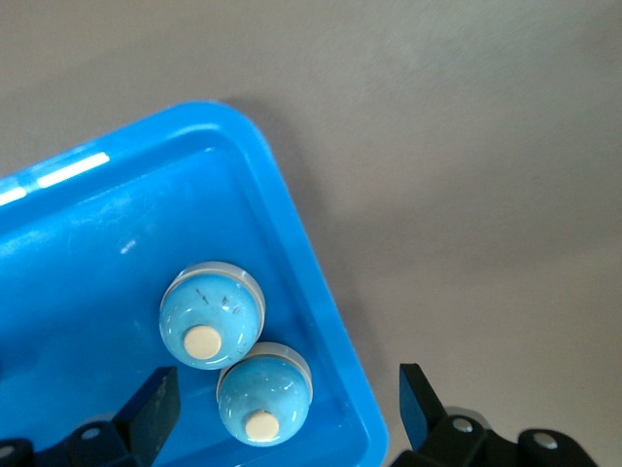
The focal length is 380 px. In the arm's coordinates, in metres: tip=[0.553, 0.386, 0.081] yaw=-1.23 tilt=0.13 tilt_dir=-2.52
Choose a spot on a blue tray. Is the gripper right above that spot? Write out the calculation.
Blue tray: pixel (182, 189)
Where the gripper would land: (290, 296)
Gap right in the picture ≈ -0.062 m
Gap up in the picture ≈ 0.071 m
Picture right, in the arm's axes = (cos(yaw), sin(yaw)) = (cos(-1.23), sin(-1.23)) = (0.334, -0.942)
Picture up, in the arm's axes = (-sin(yaw), cos(yaw)) = (0.942, 0.334)
Move = gap right · picture right + gap up · picture up = -0.062 · (0.334, -0.942) + 0.071 · (0.942, 0.334) = (0.046, 0.082) m
New position = tip + move = (0.553, 0.386) + (0.046, 0.082) = (0.599, 0.468) m
Length of the move = √(0.046² + 0.082²) = 0.094 m
Lined up (within 0.02 m)? 0.094 ≥ 0.02, so no
